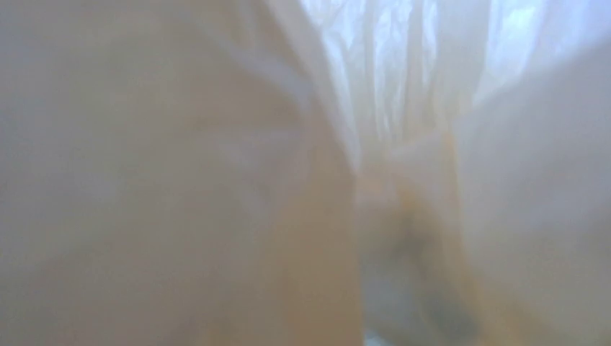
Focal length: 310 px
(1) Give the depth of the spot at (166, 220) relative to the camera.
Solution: The spot at (166, 220) sits about 21.0 centimetres away.
